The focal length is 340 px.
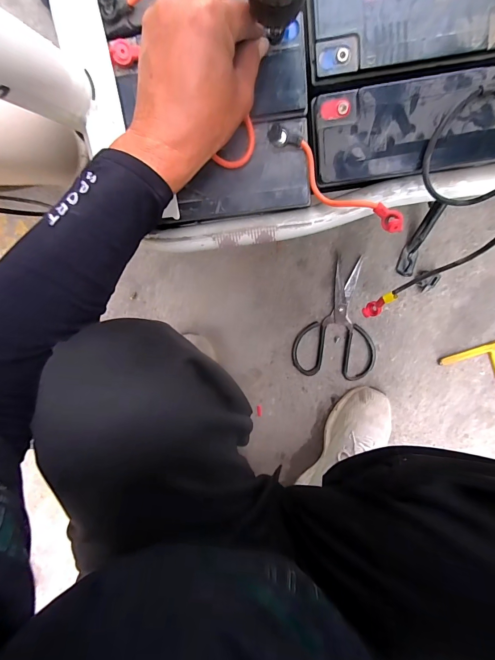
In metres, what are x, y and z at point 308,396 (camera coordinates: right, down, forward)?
(0.111, 0.122, 0.626)

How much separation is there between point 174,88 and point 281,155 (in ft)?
0.381

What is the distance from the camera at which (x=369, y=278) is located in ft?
1.935

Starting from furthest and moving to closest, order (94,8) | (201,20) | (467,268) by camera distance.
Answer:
(467,268)
(94,8)
(201,20)

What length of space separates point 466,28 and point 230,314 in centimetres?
44.8

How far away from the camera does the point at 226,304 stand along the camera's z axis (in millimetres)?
609

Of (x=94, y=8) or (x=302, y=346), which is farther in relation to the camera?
(x=302, y=346)

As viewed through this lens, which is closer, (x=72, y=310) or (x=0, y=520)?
(x=0, y=520)

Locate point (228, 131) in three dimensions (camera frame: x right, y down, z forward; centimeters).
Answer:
(-1.4, -14.9, 25.6)

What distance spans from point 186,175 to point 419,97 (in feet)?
0.701

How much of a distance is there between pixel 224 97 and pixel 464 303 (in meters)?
0.532

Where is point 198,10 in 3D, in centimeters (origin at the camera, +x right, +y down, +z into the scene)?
(-3.0, -19.5, 20.8)

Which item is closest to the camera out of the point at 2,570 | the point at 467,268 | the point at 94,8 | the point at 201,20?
the point at 2,570

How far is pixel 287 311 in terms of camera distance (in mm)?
610

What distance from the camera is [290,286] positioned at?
1.979 ft

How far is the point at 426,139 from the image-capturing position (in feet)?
0.996

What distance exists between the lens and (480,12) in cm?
27.2

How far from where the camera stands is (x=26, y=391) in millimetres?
212

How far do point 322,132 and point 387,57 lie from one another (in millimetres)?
73

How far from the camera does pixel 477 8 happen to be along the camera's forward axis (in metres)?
0.271

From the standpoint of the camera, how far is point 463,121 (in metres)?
0.297

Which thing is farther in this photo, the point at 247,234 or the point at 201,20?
the point at 247,234

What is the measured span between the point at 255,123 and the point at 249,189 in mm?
54
